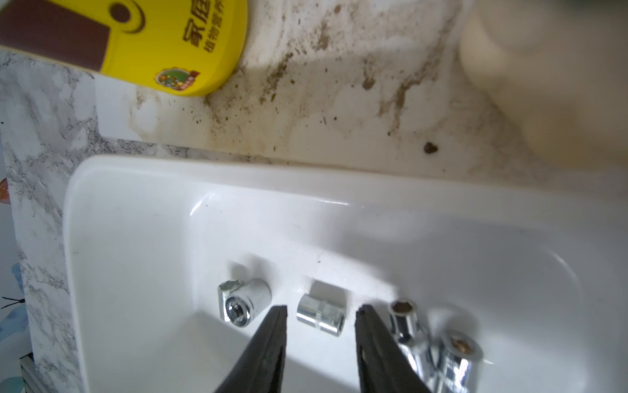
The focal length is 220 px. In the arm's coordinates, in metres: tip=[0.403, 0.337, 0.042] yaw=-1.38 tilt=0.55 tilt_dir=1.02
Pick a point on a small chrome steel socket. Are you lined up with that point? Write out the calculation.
Small chrome steel socket: at (320, 315)
Going straight down, the gripper lands at: (336, 289)
Offset right in the picture ≈ -0.009 m
Offset up in the picture ≈ -0.017 m
Picture right, in the arm's axes = (cos(yaw), sin(yaw)) = (cos(-1.38), sin(-1.38)) = (0.190, -0.982)
Picture up, in the arm's axes = (-sin(yaw), cos(yaw)) = (0.982, 0.190)
Move = offset right * picture right + offset up * picture up = -0.009 * (0.190, -0.982) + (-0.017) * (0.982, 0.190) = (-0.018, 0.006) m
New position = tip + move = (0.403, 0.337) + (-0.018, 0.006) = (0.385, 0.343) m
Distance to move = sqrt((-0.018)^2 + 0.006^2) = 0.019 m
Lined up (within 0.02 m)? 0.019 < 0.02, so yes
